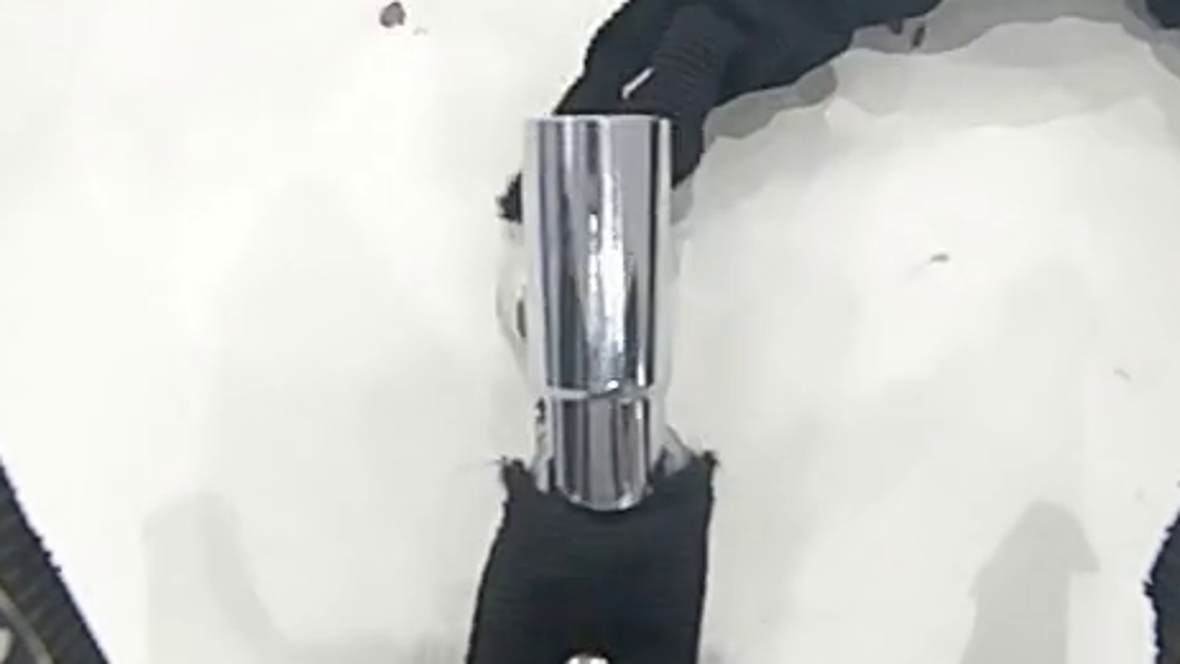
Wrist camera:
width across the chrome cylinder:
18 mm
the chrome cylinder major axis length:
48 mm
